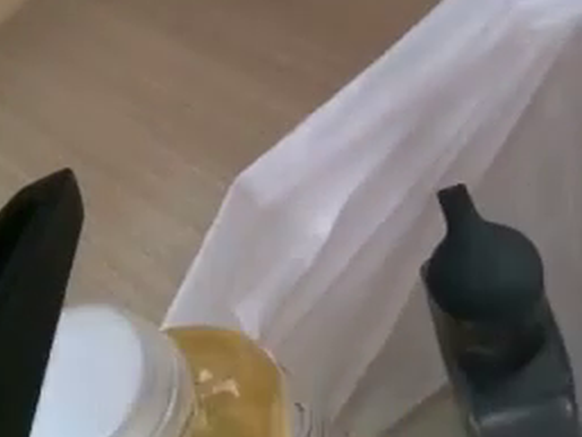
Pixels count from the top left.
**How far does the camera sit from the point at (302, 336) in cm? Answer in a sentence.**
The depth is 28 cm.

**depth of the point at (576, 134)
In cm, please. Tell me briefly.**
33 cm from the camera.

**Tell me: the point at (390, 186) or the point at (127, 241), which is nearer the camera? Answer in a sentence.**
The point at (390, 186) sits closer.

